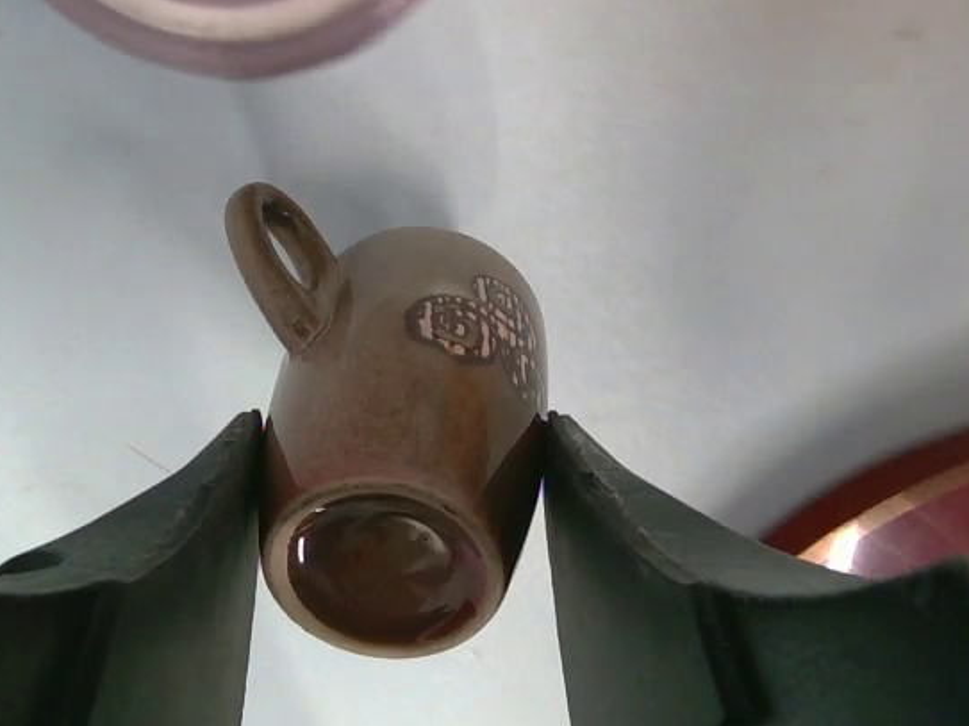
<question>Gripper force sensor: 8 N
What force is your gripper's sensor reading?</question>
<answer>8 N</answer>
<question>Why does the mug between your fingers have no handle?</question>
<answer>It does have a handle.</answer>
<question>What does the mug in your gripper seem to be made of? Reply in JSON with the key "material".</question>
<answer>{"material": "ceramic"}</answer>
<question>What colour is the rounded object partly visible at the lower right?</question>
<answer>Red</answer>
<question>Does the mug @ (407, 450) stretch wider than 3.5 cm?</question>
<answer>Yes</answer>
